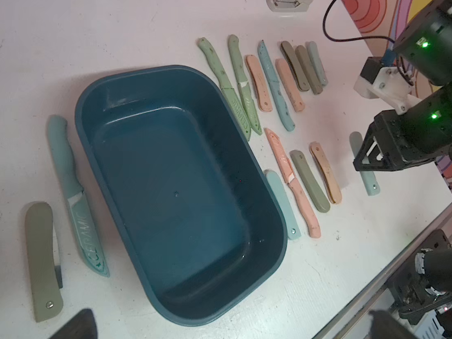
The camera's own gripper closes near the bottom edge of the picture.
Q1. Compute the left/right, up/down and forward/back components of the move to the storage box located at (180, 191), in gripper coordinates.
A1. left 2.3 inches, then down 3.2 inches, then forward 8.6 inches

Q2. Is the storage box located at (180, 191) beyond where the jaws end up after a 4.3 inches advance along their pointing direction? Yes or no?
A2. yes

